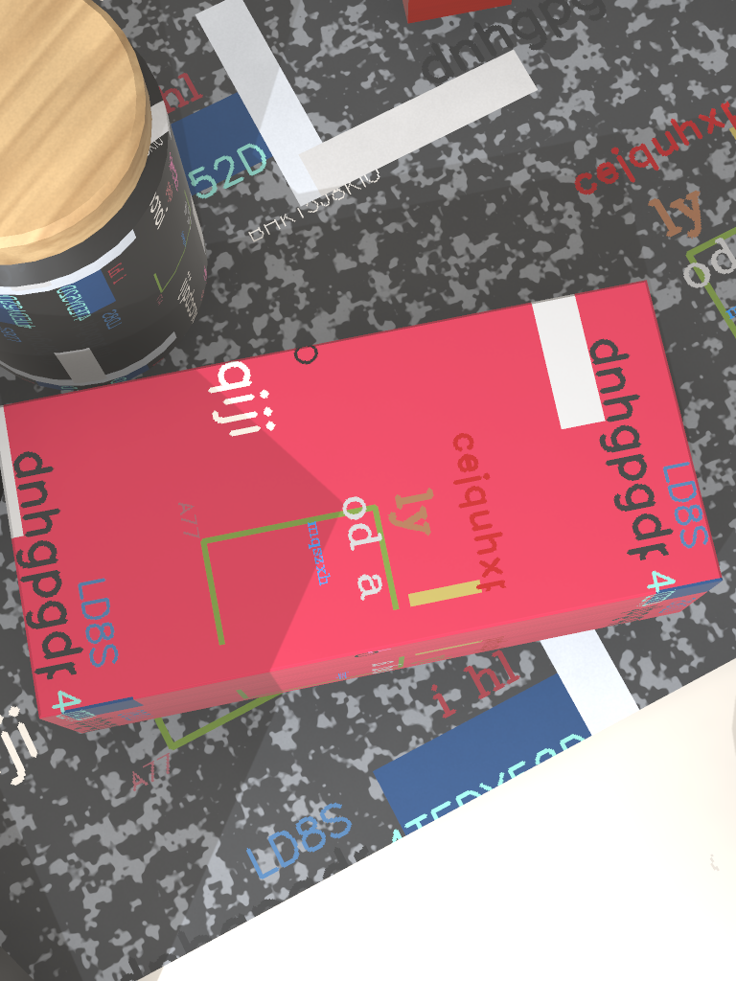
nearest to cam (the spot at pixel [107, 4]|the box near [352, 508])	The box near [352, 508]
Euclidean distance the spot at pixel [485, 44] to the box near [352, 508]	18.4 cm
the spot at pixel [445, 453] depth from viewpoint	42.1 cm
